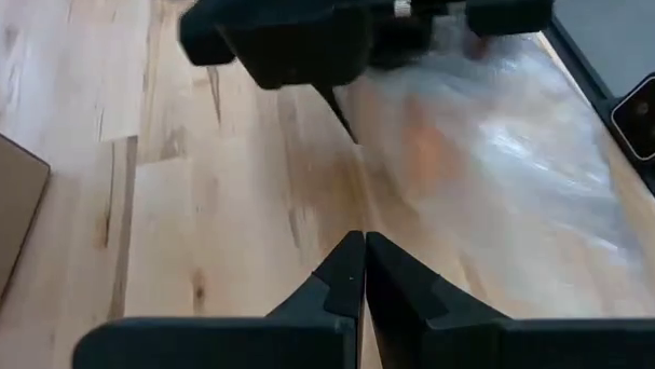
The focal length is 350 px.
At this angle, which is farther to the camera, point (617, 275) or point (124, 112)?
point (124, 112)

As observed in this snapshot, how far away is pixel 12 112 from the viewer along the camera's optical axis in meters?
0.32

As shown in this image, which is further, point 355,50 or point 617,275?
point 617,275

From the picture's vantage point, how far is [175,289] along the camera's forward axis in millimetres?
233

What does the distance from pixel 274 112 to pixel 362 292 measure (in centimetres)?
24.2

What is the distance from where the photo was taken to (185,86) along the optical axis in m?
0.32

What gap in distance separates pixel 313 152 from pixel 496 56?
144mm

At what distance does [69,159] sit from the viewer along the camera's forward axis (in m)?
0.29

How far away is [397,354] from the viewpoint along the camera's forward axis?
72mm

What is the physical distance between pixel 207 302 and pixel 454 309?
0.20 meters

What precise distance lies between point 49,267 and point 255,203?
0.496 ft

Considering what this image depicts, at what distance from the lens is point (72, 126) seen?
30.6 cm

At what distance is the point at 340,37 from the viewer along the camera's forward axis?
0.13 meters

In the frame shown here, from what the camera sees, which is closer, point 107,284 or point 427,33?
point 427,33

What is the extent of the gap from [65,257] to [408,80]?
262 mm

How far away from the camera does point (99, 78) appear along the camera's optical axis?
12.97 inches

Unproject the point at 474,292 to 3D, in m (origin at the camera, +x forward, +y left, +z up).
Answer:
(0.214, -0.092, -0.068)

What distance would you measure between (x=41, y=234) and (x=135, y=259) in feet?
0.27

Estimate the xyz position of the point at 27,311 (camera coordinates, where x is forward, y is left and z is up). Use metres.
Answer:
(0.235, 0.200, -0.085)

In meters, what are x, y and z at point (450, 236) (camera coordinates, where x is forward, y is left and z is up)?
(0.231, -0.082, -0.035)

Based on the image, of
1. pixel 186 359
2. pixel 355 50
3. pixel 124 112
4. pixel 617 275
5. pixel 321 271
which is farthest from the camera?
pixel 124 112

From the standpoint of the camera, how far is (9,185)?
0.25 metres

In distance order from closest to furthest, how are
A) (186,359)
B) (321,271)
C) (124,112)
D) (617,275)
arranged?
(186,359), (321,271), (617,275), (124,112)
